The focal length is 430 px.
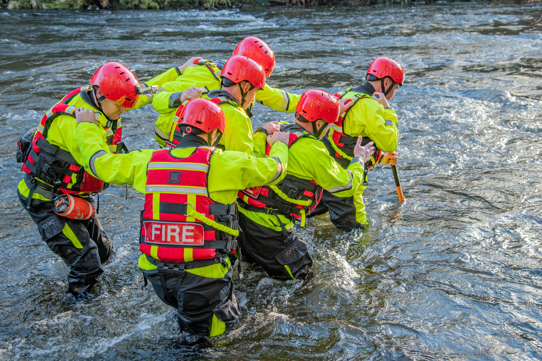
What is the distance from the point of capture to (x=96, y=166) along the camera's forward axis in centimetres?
370

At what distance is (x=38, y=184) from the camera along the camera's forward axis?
175 inches

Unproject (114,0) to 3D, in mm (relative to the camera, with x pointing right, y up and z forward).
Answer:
(-9242, 10650, 25484)

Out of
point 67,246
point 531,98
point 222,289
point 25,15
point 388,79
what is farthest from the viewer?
point 25,15

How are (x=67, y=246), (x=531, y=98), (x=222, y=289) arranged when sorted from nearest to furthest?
(x=222, y=289)
(x=67, y=246)
(x=531, y=98)

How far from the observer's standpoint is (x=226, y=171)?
11.5ft

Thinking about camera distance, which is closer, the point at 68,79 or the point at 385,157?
the point at 385,157

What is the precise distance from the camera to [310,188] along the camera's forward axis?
4598 millimetres

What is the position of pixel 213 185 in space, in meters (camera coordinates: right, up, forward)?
(-0.47, -0.04, 3.53)

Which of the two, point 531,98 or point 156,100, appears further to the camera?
point 531,98

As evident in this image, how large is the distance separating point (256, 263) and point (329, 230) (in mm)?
1710

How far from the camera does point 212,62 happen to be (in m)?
5.45

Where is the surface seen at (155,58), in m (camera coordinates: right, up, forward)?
(-3.92, 4.14, 14.67)

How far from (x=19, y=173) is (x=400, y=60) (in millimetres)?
12086

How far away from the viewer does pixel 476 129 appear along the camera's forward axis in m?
9.76

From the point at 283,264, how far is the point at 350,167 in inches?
52.0

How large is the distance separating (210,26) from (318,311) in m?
18.8

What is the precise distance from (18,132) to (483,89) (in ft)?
38.5

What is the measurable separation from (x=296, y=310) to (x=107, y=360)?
185 centimetres

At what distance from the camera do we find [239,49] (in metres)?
5.20

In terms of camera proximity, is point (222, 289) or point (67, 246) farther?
point (67, 246)

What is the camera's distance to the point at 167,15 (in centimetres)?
2362

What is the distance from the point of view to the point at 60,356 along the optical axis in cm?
392
